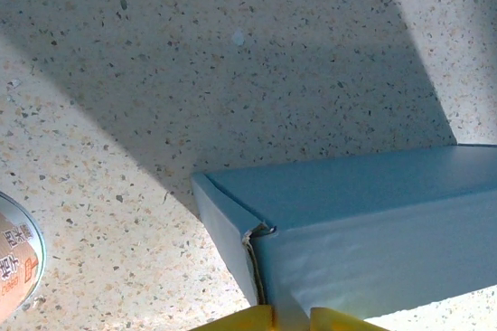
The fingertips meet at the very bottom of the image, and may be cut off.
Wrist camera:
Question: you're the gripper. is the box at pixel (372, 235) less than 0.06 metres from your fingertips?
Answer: Yes.

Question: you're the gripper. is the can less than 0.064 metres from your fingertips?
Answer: No.

